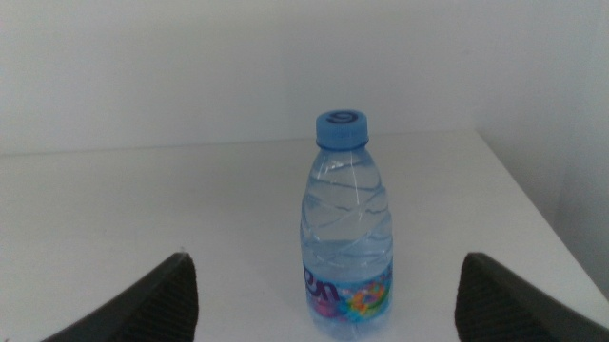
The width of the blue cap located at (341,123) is 2.9 cm.
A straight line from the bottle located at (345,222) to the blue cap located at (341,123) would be 6.3 cm long.
